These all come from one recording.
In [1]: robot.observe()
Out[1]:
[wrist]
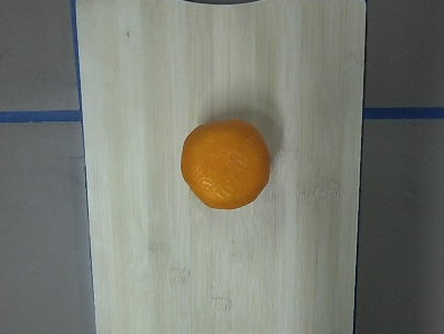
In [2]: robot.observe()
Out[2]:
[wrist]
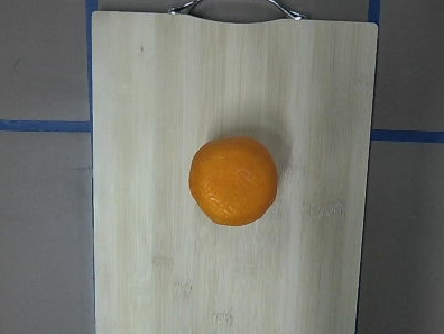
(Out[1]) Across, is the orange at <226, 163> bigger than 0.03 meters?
yes

